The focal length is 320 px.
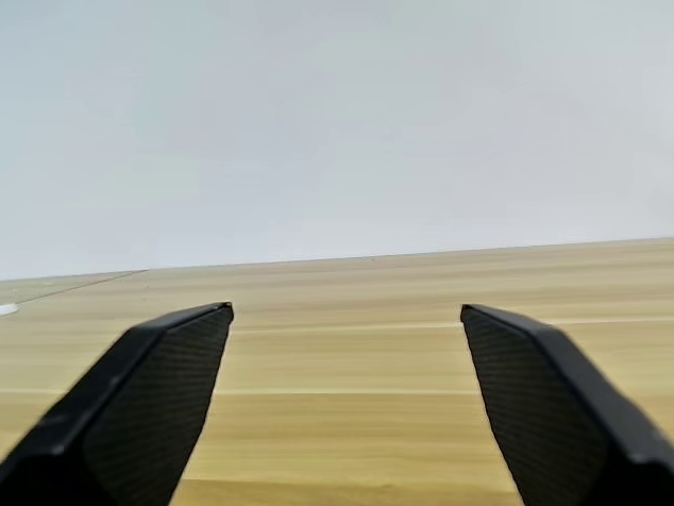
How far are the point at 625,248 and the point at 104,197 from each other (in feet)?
2.990

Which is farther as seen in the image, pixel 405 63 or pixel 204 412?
pixel 405 63

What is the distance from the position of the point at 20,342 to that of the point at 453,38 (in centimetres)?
69.6

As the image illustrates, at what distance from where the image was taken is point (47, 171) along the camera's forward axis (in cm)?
60.8

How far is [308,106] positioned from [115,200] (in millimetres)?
400

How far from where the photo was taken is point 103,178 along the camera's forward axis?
604 mm

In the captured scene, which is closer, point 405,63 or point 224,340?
point 224,340

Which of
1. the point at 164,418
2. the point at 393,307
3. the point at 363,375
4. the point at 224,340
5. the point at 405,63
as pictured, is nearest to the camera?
the point at 164,418

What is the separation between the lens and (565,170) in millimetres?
524

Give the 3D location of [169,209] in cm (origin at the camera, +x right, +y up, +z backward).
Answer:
(-31.1, 7.9, -60.8)

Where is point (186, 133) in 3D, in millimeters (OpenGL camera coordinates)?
(-260, 206, -572)

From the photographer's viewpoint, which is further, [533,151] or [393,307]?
[533,151]

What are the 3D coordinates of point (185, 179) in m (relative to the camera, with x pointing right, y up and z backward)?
(-0.273, 0.132, -0.592)

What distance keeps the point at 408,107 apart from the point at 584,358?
532 mm

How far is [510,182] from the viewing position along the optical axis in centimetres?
53.6

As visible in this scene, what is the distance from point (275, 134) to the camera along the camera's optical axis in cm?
55.7

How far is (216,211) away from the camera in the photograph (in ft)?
1.970

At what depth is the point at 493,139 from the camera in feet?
1.717

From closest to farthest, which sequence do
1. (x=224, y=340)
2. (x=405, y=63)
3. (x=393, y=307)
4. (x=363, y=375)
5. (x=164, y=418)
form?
(x=164, y=418)
(x=224, y=340)
(x=363, y=375)
(x=393, y=307)
(x=405, y=63)

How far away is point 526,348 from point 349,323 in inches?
11.04

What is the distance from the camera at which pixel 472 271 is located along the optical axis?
0.483m

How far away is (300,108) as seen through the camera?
0.544 m

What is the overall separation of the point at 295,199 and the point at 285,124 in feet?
0.400
